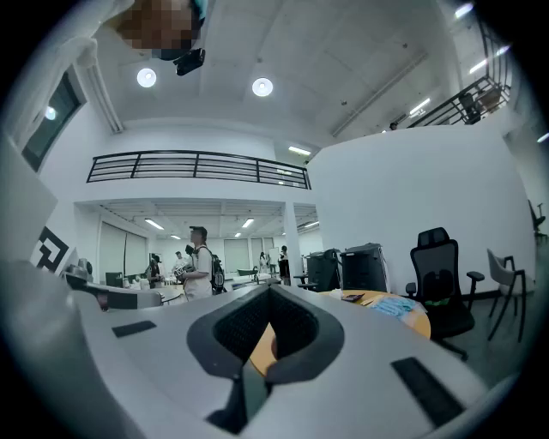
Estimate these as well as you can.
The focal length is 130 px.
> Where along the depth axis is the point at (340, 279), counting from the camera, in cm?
201.8 centimetres from the camera.
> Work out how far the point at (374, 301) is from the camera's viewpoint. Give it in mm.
605 millimetres.
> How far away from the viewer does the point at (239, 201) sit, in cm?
About 267.8 centimetres from the camera.
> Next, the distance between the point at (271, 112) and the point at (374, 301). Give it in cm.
I get 558.3 centimetres.
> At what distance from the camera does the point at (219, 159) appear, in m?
Roughly 2.779 metres from the viewpoint.
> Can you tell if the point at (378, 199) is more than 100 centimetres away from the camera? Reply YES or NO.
YES
